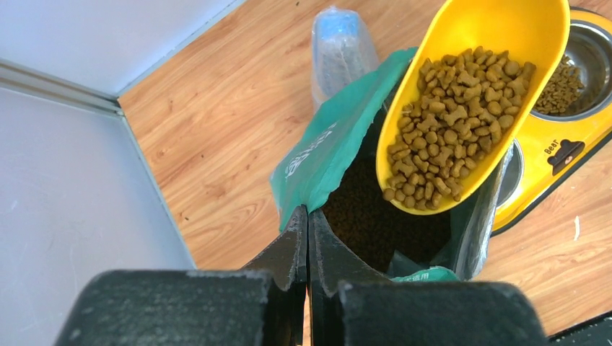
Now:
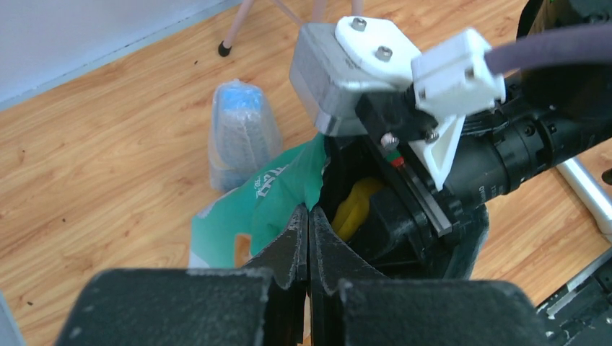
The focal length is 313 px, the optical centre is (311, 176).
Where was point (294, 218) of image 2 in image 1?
on the gripper
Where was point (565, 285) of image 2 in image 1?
out of view
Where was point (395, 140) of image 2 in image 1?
moved
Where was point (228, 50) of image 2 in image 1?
out of view
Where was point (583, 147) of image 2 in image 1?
moved
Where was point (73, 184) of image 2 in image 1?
[206, 127]
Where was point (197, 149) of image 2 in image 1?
[302, 89]
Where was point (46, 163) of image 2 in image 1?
[186, 110]
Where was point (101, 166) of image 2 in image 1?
[225, 110]
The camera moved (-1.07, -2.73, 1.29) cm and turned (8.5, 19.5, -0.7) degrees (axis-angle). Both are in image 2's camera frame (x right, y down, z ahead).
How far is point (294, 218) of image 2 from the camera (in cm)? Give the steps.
In image 1: it moves with the camera, so can't triangulate
Depth by eye ≈ 12.7 cm
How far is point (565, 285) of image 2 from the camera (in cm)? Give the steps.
In image 1: out of view, so can't triangulate
Depth by eye ≈ 51.1 cm
